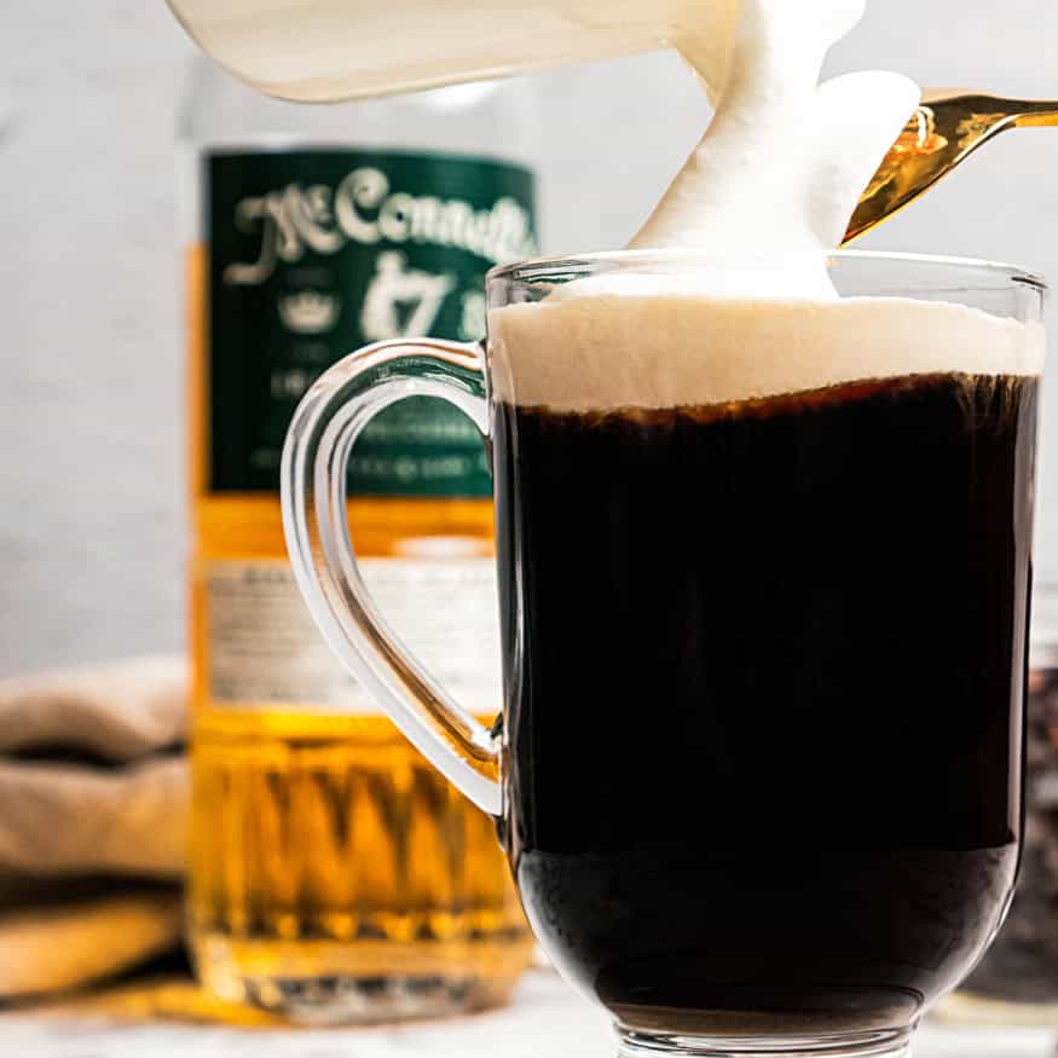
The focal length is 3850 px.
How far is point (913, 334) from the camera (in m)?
0.580
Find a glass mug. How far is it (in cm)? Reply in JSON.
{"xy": [734, 710], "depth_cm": 57.8}
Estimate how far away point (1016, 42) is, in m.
1.127
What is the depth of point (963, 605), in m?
0.594
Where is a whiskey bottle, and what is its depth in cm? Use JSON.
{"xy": [270, 693], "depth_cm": 89.5}
